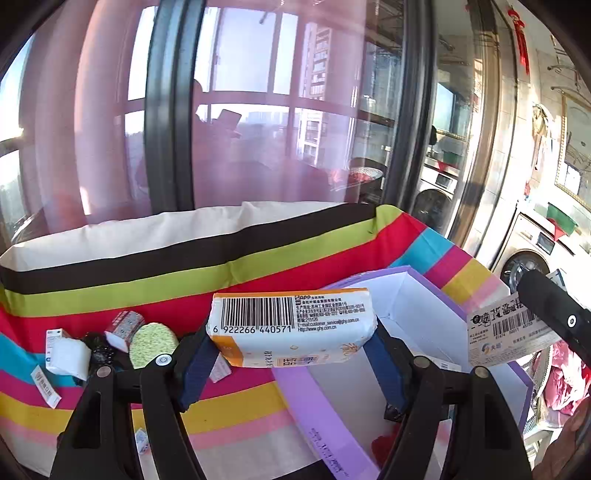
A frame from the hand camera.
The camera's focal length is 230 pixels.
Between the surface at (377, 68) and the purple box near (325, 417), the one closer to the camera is the purple box near (325, 417).
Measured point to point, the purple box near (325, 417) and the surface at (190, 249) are 26.8 centimetres apart.
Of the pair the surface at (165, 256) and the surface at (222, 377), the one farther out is the surface at (165, 256).
